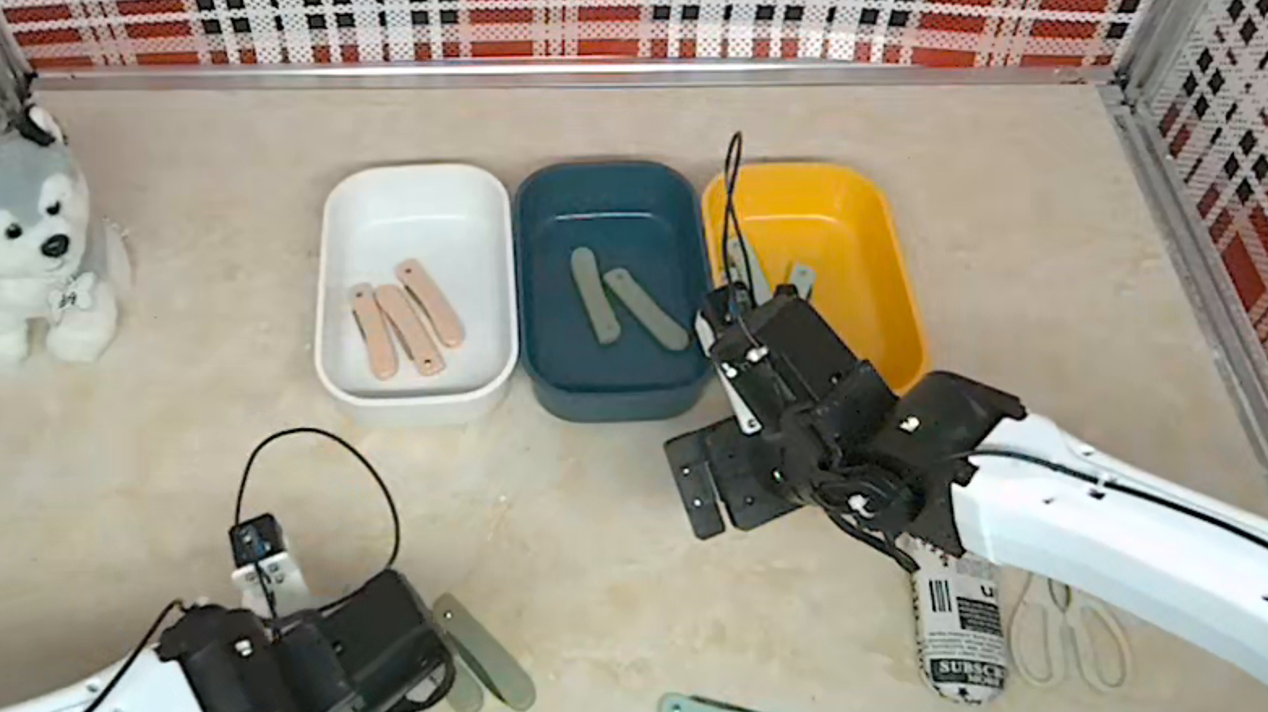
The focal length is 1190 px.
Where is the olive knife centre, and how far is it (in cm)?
(586, 266), 107.6 cm
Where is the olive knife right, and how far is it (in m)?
(670, 333), 1.032 m
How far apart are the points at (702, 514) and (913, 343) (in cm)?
28.3
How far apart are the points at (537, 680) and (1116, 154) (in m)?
0.775
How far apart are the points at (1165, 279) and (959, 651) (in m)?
0.441
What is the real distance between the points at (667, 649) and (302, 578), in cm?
27.6
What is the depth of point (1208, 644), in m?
0.495
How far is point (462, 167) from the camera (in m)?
1.080
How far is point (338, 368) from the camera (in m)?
1.009
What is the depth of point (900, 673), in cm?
85.4
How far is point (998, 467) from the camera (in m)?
0.559
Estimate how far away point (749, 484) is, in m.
0.759
